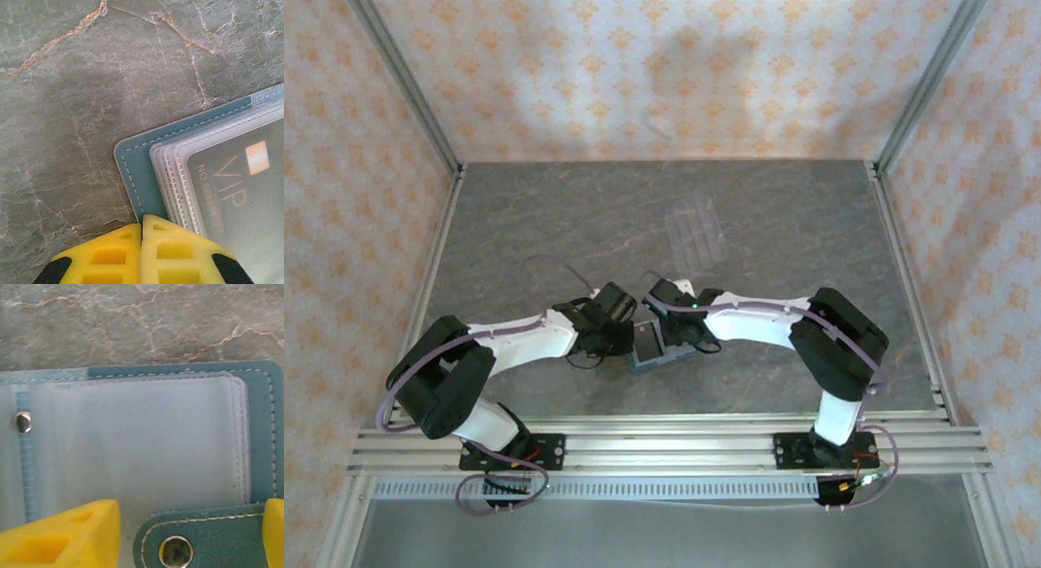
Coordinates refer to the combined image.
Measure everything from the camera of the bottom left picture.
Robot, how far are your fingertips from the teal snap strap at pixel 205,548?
It's 10 mm.
